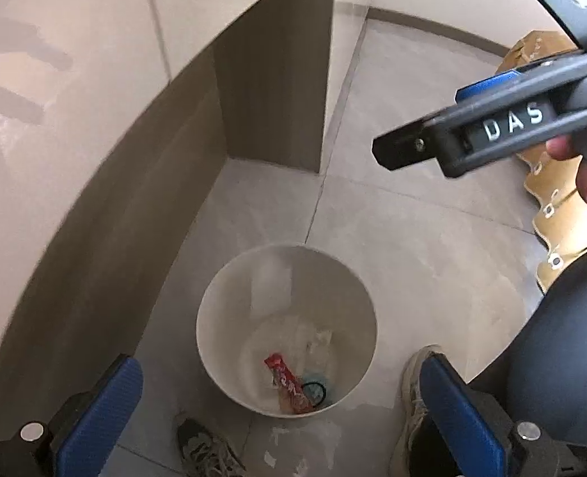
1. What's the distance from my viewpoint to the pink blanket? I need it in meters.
I can't answer that: there isn't a pink blanket in the photo.
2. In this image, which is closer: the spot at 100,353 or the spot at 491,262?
The spot at 100,353
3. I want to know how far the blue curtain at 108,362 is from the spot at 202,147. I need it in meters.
I'd need a view that shows the blue curtain, and this one doesn't.
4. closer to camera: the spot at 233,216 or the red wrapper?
The red wrapper
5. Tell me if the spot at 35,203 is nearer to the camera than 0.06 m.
No
